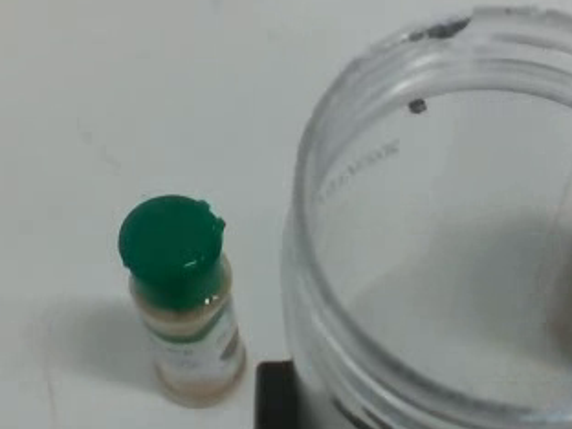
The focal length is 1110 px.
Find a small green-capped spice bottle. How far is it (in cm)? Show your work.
Pixel: (169, 237)
Opposite edges: (137, 307), (230, 293)
Size in the image = sqrt((230 - 137)**2 + (307 - 293)**2) = 94 px
Real size ~ 3.4 cm
Depth = focal length * real size / size in the image = 1110 * 3.4 / 94 = 40.1 cm
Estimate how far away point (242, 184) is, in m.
0.518
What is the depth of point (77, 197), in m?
0.520
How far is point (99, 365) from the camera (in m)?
0.474
